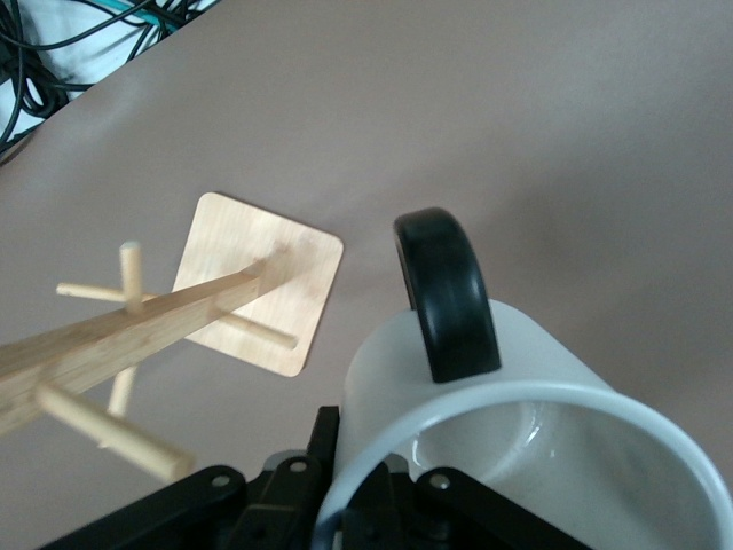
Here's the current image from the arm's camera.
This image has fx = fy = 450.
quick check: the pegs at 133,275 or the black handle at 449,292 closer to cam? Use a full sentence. The nearer to the camera, of the pegs at 133,275 and the black handle at 449,292, is the black handle.
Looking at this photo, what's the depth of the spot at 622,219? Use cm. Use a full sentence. Looking through the camera, the spot at 622,219 is about 44.9 cm away.
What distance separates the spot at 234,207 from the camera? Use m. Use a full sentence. Seen from the camera, the spot at 234,207 lies at a depth of 0.466 m.
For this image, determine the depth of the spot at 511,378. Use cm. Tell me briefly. The depth of the spot at 511,378 is 10.2 cm.
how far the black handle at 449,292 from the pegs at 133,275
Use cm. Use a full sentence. The straight-line distance between the black handle at 449,292 and the pegs at 133,275 is 21.4 cm.
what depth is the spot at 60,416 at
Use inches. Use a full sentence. Relative to the camera, the spot at 60,416 sits at a depth of 6.8 in.
